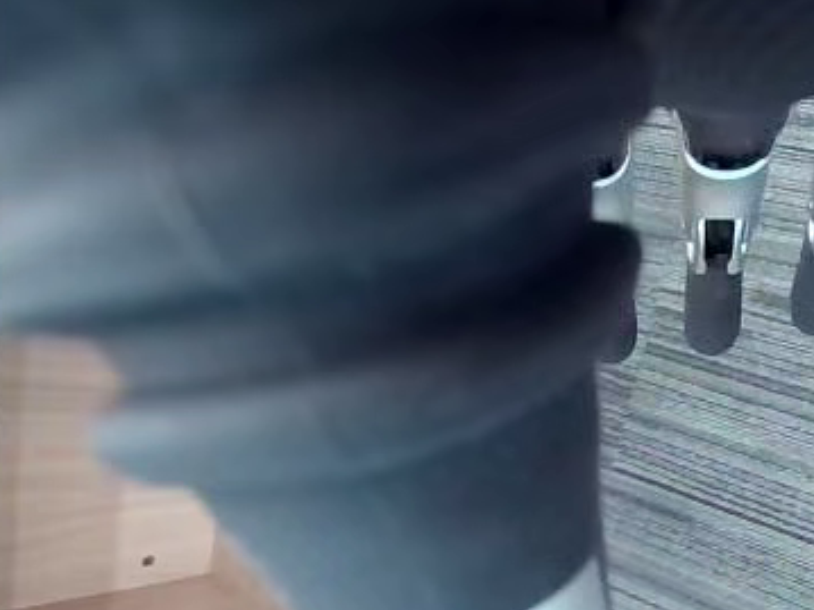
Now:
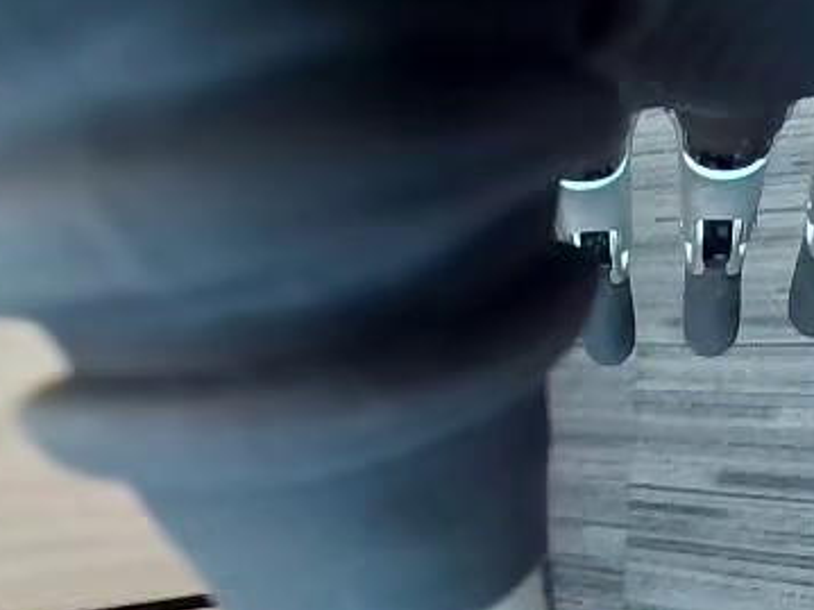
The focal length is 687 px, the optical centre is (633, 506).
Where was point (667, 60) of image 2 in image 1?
on the gripper
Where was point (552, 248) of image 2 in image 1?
on the gripper
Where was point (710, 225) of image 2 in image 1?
on the gripper
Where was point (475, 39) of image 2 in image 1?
on the gripper
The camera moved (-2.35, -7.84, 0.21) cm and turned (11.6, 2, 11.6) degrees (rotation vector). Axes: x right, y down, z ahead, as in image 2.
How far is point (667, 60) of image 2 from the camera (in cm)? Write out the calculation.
Match in image 1: it moves with the camera, so can't triangulate
Depth ~ 6.1 cm
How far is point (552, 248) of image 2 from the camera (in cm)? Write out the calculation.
Match in image 1: it moves with the camera, so can't triangulate
Depth ~ 6.1 cm
